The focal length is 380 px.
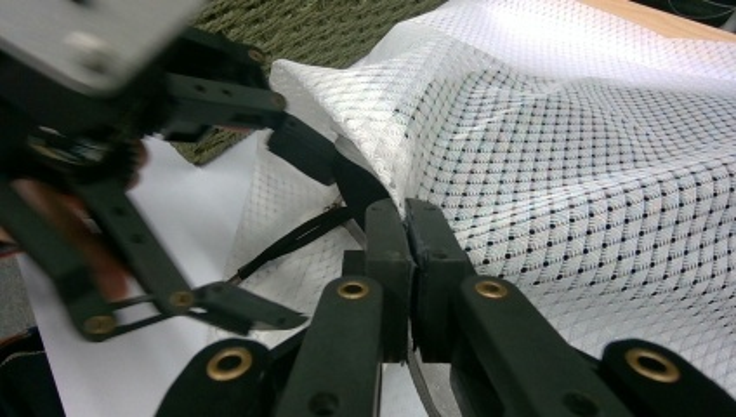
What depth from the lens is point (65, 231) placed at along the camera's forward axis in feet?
0.369

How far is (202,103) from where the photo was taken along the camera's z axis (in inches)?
5.46

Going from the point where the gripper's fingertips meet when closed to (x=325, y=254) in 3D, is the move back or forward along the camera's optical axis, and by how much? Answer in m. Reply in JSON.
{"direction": "forward", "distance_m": 0.117}

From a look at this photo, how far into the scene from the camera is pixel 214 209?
0.266m

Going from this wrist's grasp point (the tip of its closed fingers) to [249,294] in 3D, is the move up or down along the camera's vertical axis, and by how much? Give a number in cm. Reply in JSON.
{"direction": "down", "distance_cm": 2.8}

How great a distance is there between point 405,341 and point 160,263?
0.089 m

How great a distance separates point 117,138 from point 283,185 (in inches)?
5.59

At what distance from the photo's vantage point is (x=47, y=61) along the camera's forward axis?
0.065 meters

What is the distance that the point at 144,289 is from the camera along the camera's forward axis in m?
0.121

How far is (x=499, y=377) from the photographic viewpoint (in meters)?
0.054

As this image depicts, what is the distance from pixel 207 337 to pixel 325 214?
0.098 m

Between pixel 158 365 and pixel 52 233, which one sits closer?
pixel 52 233

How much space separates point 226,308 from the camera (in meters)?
0.141

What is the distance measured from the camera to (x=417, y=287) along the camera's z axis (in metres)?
0.081

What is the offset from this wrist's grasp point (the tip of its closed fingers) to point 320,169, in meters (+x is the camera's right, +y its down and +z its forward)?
(-0.031, -0.025, 0.069)

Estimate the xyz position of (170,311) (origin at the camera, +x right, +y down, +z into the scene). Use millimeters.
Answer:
(-66, 35, 126)

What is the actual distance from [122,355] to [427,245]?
0.214 metres

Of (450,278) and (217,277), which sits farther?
(217,277)

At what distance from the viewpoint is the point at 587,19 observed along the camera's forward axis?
1.165ft

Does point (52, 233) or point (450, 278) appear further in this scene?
point (52, 233)

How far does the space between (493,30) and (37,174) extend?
366 millimetres

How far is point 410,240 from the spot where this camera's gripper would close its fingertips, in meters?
0.021

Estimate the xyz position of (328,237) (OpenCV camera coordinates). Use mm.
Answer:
(-24, 18, 233)

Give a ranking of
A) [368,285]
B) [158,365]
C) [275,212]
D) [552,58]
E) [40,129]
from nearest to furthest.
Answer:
1. [368,285]
2. [40,129]
3. [158,365]
4. [275,212]
5. [552,58]

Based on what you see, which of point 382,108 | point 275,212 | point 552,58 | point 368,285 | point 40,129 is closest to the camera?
point 368,285

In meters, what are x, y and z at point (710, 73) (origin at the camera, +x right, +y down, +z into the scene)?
(0.271, -0.106, 0.296)

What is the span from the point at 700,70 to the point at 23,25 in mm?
409
